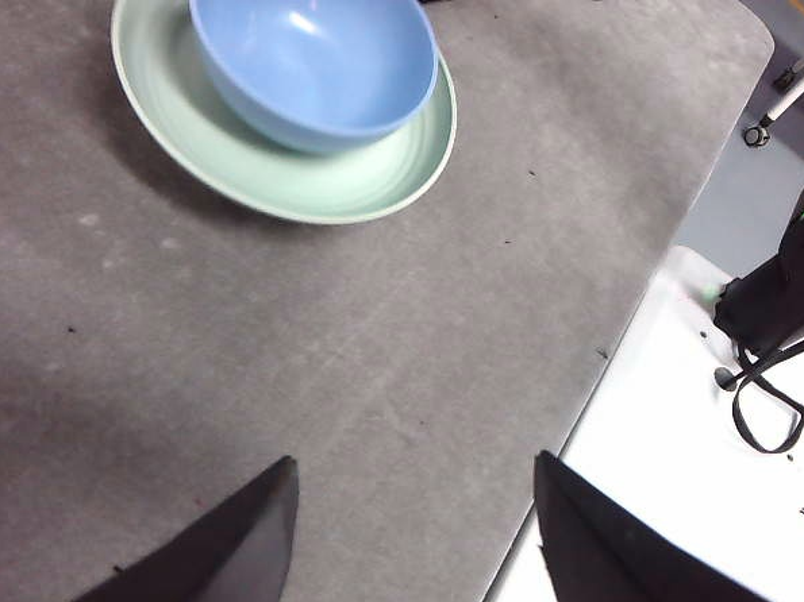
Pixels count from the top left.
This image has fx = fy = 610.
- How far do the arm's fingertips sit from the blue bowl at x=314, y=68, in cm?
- About 37.2 centimeters
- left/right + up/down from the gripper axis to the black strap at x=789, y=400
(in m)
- Right 0.280 meters; down 0.146 meters
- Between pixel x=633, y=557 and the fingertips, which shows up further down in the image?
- Pixel x=633, y=557
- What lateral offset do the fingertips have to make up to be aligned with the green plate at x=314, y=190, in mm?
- Left 69 millimeters
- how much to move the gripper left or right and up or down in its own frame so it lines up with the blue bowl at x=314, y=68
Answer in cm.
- Left 7.3 centimeters; up 8.8 centimeters
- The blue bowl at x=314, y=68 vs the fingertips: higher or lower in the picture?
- Higher
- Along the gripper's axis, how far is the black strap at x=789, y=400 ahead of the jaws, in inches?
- About 12.3 inches
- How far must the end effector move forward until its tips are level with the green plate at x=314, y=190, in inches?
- About 11.9 inches
